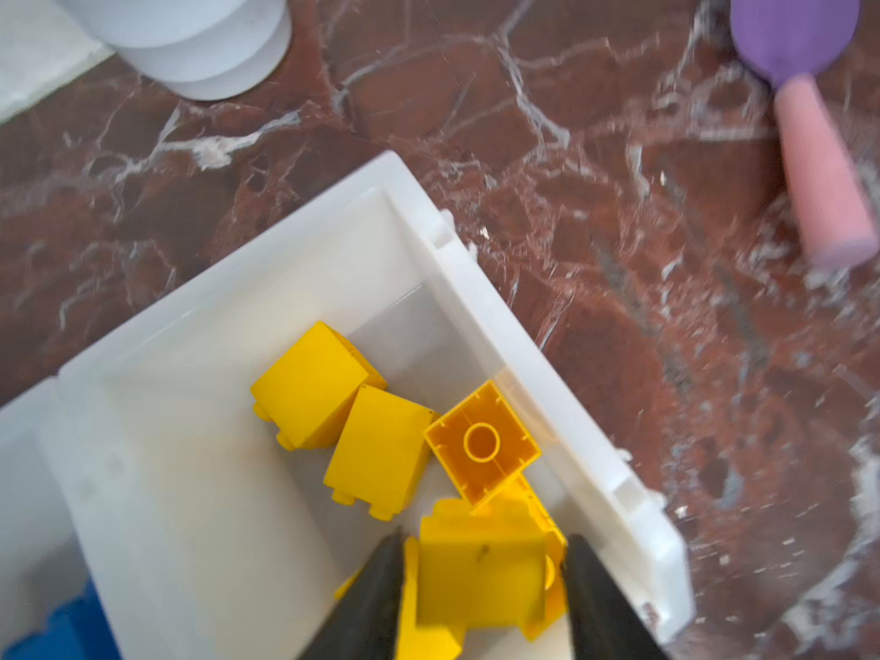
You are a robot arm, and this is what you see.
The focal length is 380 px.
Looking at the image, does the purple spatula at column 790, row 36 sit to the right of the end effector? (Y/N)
Y

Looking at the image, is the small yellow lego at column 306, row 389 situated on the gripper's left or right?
left

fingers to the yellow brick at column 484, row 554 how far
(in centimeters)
0.7

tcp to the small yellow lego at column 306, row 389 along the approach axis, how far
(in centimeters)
7.0

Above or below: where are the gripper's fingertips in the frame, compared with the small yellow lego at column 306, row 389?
below

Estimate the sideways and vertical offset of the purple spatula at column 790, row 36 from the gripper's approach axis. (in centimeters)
17.6 right, then 13.3 up

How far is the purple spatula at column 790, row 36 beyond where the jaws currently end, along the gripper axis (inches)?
7.9

